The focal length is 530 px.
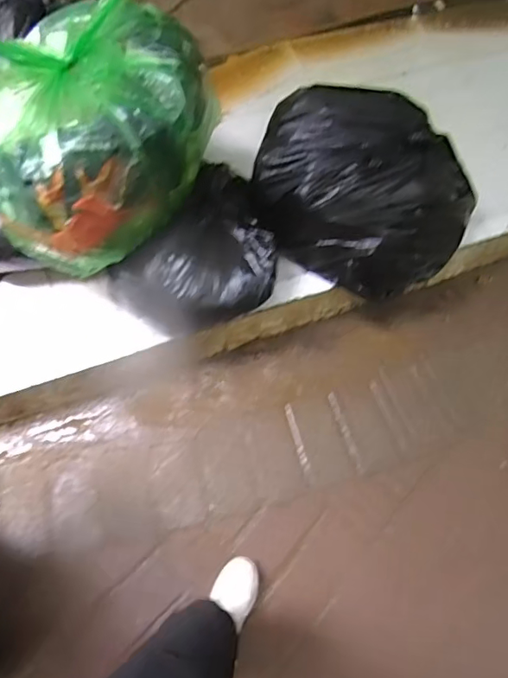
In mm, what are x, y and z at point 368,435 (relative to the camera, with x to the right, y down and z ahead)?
(278, 234, 1278)

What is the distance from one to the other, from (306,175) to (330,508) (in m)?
0.749

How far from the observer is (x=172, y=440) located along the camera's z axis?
127.0 centimetres

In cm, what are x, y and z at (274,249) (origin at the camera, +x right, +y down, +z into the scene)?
(4.4, -19.4, 114.6)

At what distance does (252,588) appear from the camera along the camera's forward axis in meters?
1.085

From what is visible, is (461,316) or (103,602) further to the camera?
(461,316)

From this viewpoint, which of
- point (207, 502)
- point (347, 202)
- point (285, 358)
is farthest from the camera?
point (285, 358)

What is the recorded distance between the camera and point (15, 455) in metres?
1.242

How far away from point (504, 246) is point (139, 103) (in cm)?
100.2

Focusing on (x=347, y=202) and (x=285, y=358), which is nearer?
(x=347, y=202)

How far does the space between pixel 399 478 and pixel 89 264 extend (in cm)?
83.9

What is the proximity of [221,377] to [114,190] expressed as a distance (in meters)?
0.552

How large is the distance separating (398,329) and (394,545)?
535 mm

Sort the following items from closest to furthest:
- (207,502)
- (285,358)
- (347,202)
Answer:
(347,202), (207,502), (285,358)

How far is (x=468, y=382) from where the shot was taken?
1.305 meters

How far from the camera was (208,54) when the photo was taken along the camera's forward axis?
1.679m

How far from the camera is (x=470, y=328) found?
1367 mm

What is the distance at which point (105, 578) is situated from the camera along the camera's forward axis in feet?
3.830

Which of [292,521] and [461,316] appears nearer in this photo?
[292,521]

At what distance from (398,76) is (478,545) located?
130.7 centimetres

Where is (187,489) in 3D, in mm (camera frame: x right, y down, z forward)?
(-156, 356, 1243)

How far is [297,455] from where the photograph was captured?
1.265m

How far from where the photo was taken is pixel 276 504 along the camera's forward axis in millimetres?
1225
